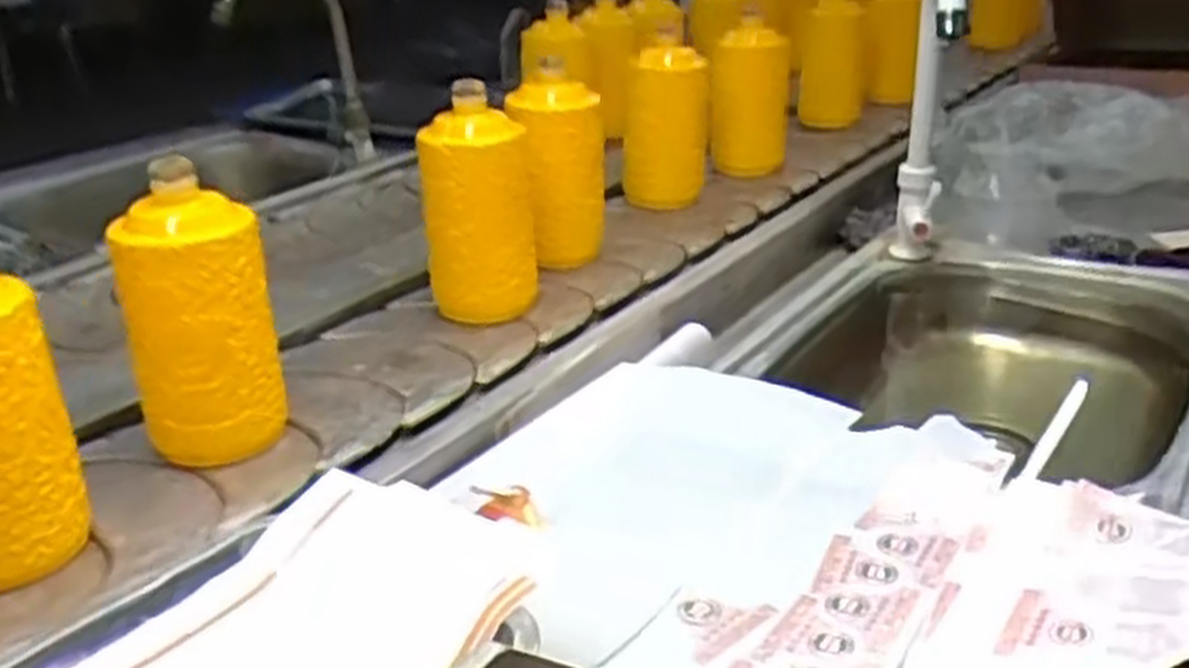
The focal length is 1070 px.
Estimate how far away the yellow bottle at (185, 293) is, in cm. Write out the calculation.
Edge pixels: (167, 154), (227, 465)
Physical span ≈ 19.9 cm
Apparent span = √((227 - 167)² + (465 - 154)²) = 317 px
Distance = focal length × physical span / apparent span = 1070 × 19.9 / 317 = 67.2 cm
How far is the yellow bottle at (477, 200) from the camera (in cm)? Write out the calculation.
Edge pixels: (464, 77), (489, 325)
Physical span ≈ 20.3 cm
Apparent span = √((489 - 464)² + (325 - 77)²) = 249 px
Distance = focal length × physical span / apparent span = 1070 × 20.3 / 249 = 87.2 cm
